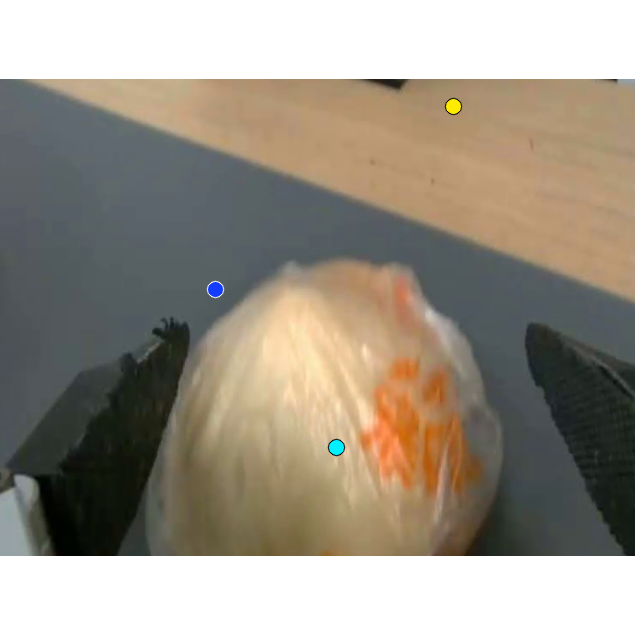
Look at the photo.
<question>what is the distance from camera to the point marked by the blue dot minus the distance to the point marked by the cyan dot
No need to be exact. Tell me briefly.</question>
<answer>By about 10 cm.</answer>
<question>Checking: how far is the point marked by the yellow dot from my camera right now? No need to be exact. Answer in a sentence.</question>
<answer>Its depth is about 31 cm.</answer>
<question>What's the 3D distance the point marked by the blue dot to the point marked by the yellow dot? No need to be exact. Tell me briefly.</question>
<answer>~22 cm</answer>
